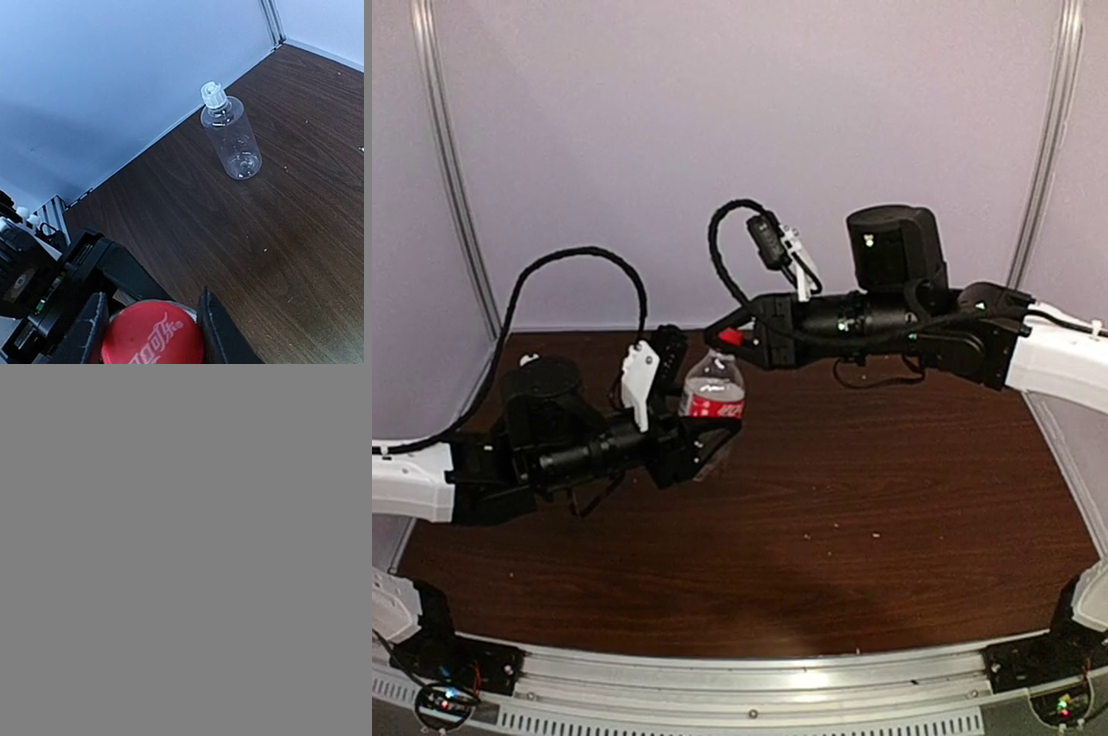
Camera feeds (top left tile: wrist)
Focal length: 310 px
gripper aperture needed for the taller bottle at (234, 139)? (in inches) 2.7 inches
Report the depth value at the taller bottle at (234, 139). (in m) 0.456 meters
